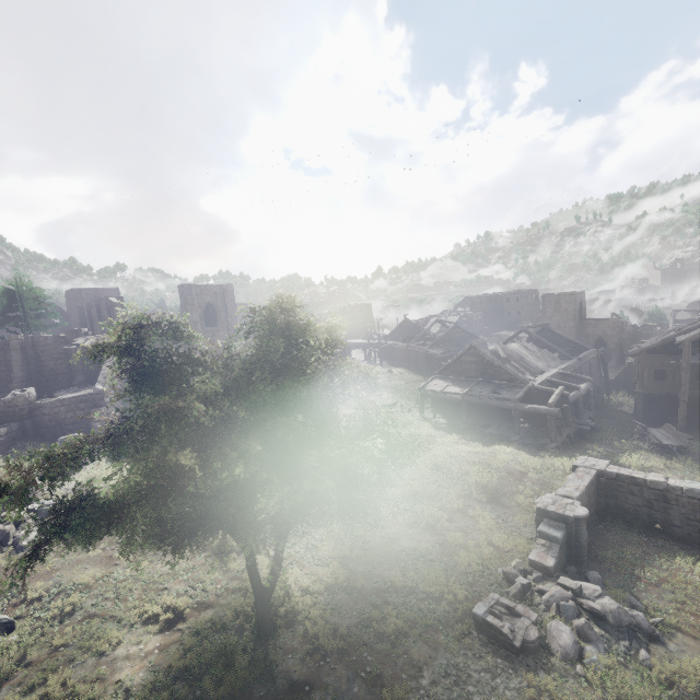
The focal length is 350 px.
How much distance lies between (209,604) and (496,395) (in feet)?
74.4

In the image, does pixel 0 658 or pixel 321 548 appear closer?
pixel 0 658

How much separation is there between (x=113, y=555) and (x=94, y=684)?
547cm

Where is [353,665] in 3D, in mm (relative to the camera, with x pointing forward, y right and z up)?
(9188, 100, -8283)

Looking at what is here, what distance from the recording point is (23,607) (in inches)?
441

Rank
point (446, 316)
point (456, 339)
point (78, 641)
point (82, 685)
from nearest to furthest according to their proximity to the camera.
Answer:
point (82, 685) → point (78, 641) → point (456, 339) → point (446, 316)

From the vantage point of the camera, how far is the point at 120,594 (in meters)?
11.9

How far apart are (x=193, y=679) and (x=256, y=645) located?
1.63m

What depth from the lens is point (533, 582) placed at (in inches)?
480

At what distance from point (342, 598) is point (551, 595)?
6735 millimetres

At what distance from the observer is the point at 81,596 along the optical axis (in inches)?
460

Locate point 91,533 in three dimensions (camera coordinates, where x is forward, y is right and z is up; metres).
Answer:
(7.68, -5.68, -4.02)

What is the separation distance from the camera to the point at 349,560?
13.6 meters

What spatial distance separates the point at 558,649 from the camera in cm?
973

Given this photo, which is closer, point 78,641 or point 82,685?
point 82,685

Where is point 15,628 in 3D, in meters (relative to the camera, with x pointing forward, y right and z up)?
(10.55, -10.07, -8.39)

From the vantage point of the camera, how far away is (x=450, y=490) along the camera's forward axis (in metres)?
18.0

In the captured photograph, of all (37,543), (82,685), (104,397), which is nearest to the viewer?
(37,543)

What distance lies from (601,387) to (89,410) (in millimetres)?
45706

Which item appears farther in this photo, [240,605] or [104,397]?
[104,397]

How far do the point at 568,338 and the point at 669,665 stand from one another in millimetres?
32469

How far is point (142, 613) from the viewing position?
1109cm

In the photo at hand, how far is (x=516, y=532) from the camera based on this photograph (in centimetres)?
1532
